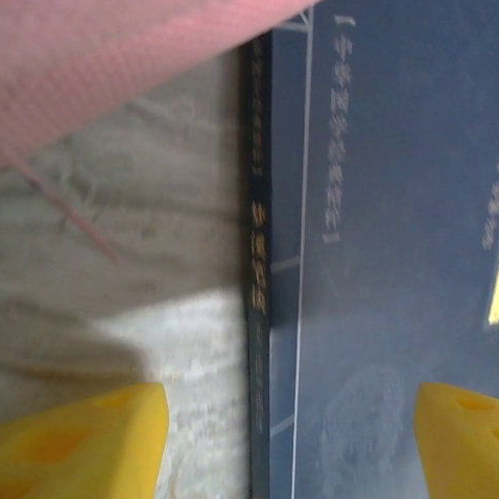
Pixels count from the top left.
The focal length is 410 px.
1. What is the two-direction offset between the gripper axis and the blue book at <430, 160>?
right: 1.5 inches; up: 1.8 inches
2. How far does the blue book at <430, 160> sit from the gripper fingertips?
2.8 inches
